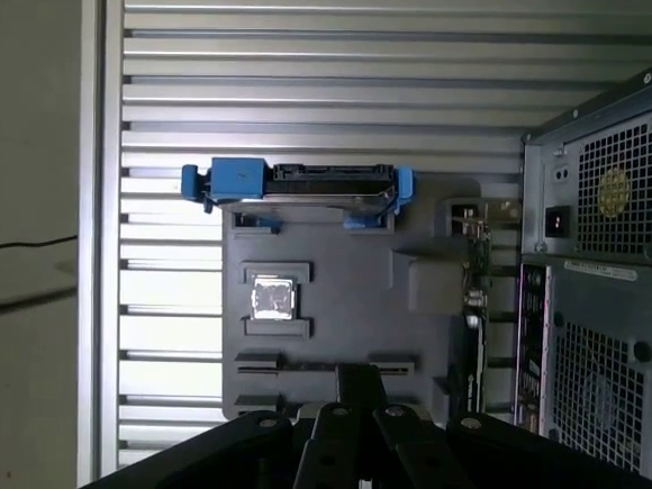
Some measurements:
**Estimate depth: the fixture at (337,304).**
14.6 inches

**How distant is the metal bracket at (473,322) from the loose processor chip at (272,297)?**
6.1 inches

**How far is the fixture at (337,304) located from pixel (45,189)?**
45.6 inches

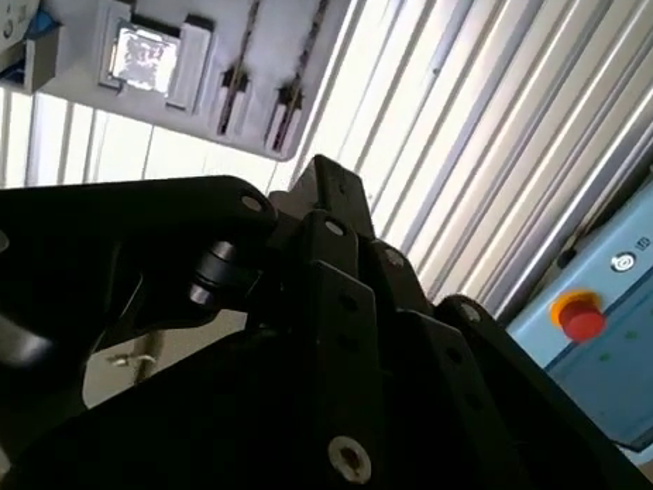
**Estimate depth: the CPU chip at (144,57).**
12.6 inches

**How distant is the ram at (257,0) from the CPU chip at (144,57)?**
2.9 inches

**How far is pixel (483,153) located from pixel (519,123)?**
1.2 inches

